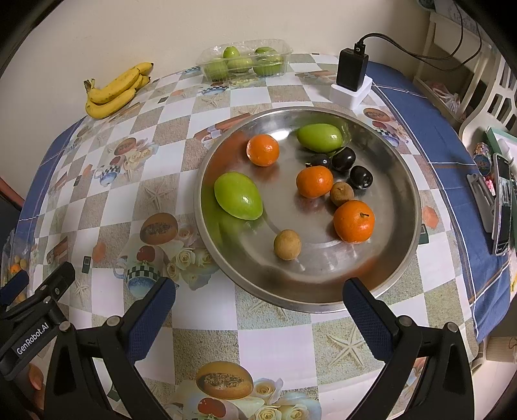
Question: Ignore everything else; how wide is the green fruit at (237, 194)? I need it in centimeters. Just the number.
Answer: 3.9

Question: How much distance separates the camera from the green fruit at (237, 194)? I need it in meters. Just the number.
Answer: 0.177

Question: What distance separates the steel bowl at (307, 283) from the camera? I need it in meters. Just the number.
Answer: 0.169

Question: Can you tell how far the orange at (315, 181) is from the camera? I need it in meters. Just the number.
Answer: 0.176

